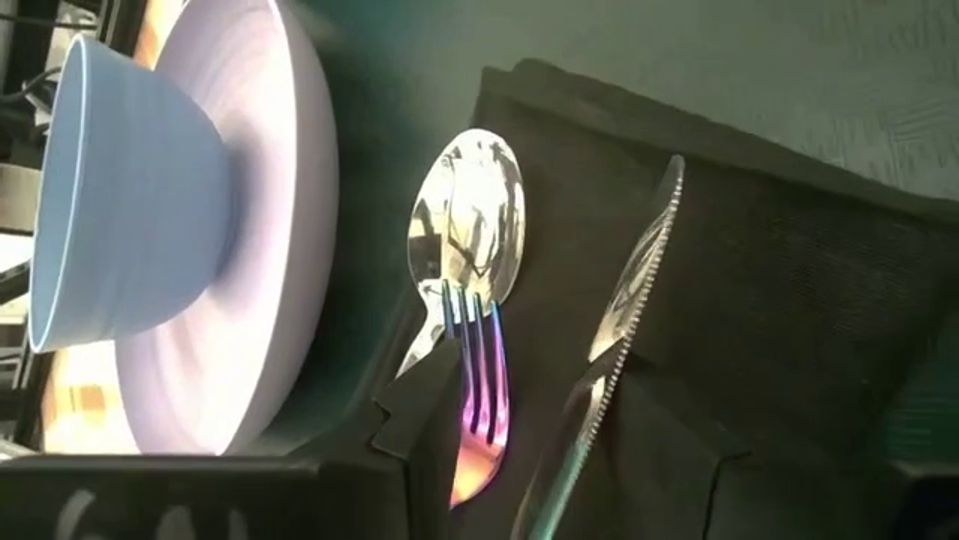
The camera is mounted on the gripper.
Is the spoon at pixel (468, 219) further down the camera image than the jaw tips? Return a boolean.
False.

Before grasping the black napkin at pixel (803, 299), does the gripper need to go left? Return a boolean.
false

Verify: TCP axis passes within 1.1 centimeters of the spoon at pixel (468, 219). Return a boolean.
false

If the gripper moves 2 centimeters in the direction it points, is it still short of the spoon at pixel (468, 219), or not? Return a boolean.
true

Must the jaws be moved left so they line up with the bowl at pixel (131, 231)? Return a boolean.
true

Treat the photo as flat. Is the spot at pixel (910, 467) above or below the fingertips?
In the photo, the spot at pixel (910, 467) is below the fingertips.

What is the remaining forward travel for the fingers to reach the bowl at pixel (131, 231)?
The approach-axis offset between the TCP and the bowl at pixel (131, 231) is 9.3 centimeters.

